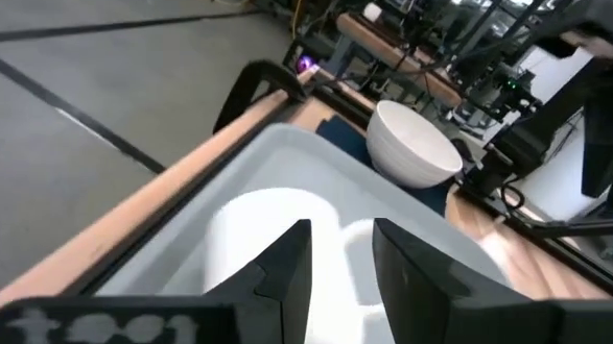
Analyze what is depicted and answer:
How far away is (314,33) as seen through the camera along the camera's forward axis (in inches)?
147.31

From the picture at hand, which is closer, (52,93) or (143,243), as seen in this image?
(143,243)

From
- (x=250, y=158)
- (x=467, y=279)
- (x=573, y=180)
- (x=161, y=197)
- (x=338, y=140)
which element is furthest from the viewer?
(x=573, y=180)

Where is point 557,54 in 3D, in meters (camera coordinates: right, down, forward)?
(0.177, -0.083, 0.232)

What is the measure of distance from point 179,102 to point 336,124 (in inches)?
63.01

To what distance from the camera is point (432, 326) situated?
0.212 feet

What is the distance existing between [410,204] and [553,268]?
1.205 ft

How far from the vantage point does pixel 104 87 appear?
1668mm

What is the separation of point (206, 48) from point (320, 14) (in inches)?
71.97

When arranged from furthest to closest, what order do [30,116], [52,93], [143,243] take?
[52,93] → [30,116] → [143,243]

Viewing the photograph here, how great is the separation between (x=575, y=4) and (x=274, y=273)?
0.24 meters

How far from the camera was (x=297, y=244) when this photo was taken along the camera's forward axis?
0.276 feet

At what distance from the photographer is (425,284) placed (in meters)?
0.07

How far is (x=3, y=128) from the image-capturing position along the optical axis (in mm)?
1213

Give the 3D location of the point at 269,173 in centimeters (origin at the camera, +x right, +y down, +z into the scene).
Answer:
(-3.8, 0.2, 35.5)

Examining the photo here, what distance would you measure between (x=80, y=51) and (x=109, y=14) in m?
0.64

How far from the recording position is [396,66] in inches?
67.68

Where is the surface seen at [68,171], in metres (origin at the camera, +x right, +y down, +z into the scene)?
(-0.850, -0.002, 1.219)

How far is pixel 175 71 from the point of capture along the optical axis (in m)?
2.14

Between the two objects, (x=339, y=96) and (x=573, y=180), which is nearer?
(x=339, y=96)

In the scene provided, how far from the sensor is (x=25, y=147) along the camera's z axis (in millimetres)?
1203

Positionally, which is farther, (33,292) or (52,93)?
(52,93)

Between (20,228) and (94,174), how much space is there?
312 mm
